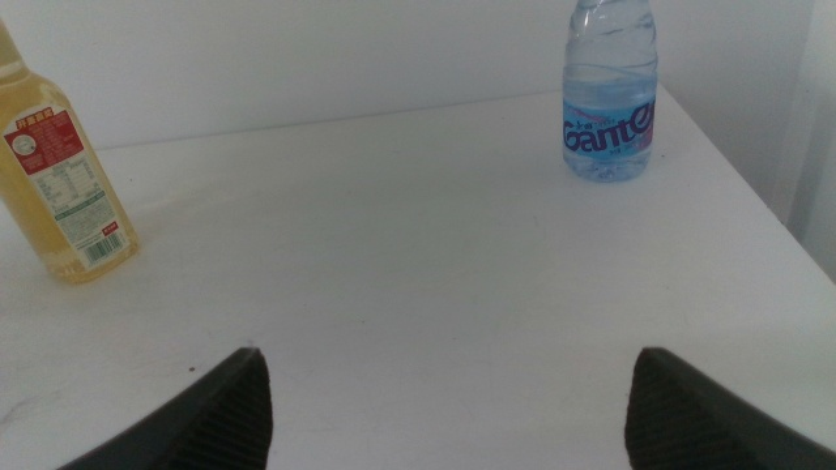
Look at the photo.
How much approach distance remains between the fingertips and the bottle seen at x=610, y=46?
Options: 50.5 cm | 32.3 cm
32.3 cm
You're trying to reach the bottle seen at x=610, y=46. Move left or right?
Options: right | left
right
